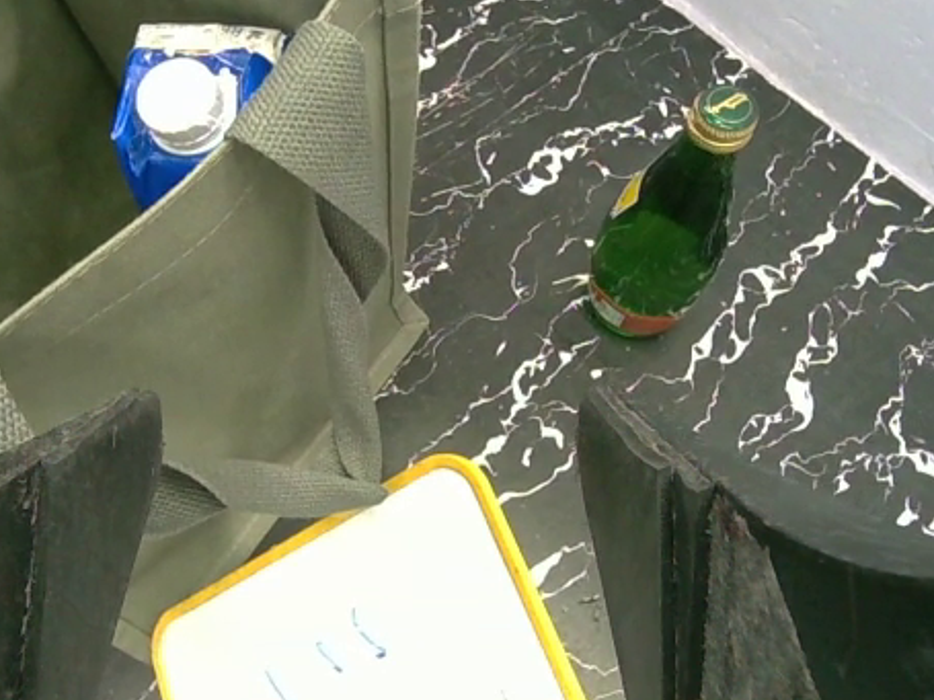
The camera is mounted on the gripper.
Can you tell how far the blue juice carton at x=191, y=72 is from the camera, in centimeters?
Roughly 28 cm
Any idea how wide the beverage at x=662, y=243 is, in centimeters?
Roughly 6 cm
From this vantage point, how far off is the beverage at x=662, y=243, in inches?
Roughly 16 in
